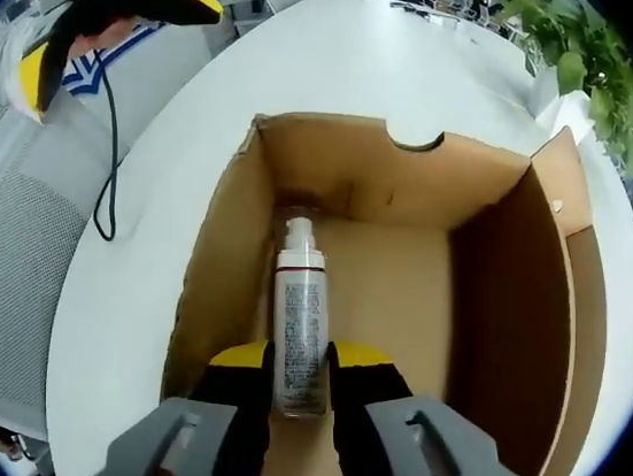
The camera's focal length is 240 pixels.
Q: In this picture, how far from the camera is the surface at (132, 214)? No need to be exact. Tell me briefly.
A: It's roughly 18cm from the lens.
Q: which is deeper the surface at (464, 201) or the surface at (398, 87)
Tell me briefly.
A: It would be the surface at (398, 87).
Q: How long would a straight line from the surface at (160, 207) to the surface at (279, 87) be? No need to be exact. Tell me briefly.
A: Roughly 20cm.
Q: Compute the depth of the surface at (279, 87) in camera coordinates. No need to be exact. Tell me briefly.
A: Approximately 26cm.
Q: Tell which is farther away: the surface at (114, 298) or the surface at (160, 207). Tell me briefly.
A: It would be the surface at (160, 207).
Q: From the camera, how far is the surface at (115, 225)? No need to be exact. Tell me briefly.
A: 18cm, roughly.
